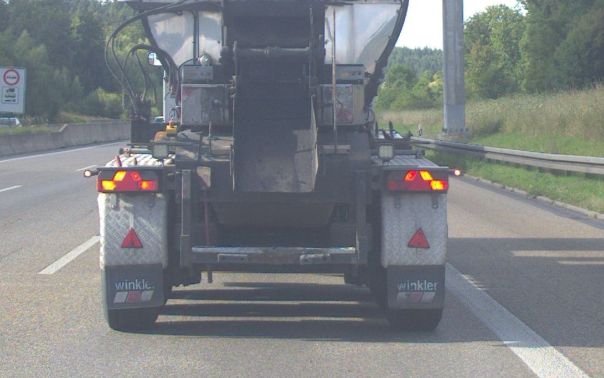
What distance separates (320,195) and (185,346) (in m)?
1.37

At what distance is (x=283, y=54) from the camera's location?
527 inches

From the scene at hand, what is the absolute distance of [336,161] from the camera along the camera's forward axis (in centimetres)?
1291

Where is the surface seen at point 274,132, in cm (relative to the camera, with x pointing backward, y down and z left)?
(-1339, -39, 19)

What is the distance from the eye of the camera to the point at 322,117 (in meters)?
13.5

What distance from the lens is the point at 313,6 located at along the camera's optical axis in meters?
13.4

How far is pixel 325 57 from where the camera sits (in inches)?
526

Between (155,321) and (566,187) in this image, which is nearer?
(155,321)

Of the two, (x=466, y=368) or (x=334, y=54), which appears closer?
(x=466, y=368)

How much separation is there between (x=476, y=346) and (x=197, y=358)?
6.55ft

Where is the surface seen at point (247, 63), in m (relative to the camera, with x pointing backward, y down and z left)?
(-13.44, -0.89, 0.39)

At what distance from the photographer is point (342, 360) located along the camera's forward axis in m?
12.2

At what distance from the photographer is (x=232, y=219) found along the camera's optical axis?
13.1 m

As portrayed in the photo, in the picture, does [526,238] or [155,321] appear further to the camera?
[526,238]

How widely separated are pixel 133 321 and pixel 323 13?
253 cm

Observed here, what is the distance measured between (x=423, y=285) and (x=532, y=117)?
6449 cm

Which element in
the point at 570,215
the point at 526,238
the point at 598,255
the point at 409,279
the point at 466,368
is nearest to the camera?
the point at 466,368

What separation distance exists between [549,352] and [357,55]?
2725 mm

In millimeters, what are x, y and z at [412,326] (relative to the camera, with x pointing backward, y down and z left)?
(-13305, 955, -774)

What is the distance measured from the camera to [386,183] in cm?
1299

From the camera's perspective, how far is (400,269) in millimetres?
13036

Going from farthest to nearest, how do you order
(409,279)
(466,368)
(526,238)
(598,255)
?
1. (526,238)
2. (598,255)
3. (409,279)
4. (466,368)

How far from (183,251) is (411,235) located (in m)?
1.59
